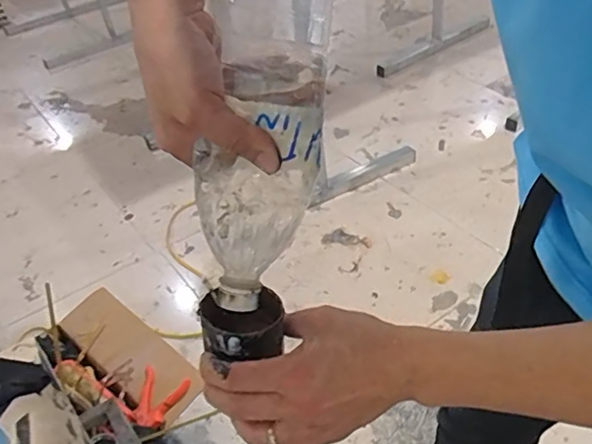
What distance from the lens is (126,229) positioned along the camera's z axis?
2.044 m

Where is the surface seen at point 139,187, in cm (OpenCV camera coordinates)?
(-58.9, -12.9, 221.8)

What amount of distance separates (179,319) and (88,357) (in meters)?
0.417

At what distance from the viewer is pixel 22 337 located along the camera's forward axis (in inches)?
67.20

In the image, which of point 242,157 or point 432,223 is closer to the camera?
point 242,157

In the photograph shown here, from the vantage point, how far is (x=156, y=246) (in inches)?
76.56

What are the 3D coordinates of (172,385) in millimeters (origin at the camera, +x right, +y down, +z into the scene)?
(-241, 324, 1136)

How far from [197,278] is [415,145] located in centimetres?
100.2

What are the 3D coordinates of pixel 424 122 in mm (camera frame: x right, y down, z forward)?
(540, -414, 2340)

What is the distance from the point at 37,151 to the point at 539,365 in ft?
8.464

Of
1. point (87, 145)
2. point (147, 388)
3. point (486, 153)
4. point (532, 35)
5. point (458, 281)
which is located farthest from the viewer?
point (87, 145)

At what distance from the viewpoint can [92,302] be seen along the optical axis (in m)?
1.364

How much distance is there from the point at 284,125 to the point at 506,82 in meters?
2.454

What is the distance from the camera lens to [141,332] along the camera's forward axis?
1263 millimetres

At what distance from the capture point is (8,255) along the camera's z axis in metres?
2.014

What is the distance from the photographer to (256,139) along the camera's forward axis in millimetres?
383

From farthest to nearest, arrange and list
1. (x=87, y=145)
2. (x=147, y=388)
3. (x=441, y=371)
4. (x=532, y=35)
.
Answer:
(x=87, y=145) → (x=147, y=388) → (x=441, y=371) → (x=532, y=35)

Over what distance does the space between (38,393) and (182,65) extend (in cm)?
69.9

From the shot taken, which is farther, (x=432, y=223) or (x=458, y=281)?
(x=432, y=223)

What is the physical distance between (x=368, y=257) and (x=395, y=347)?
1.370 m

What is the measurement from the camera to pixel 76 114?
277.1 centimetres

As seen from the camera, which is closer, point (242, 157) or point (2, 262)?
point (242, 157)

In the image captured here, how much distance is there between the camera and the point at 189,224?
200.6 cm
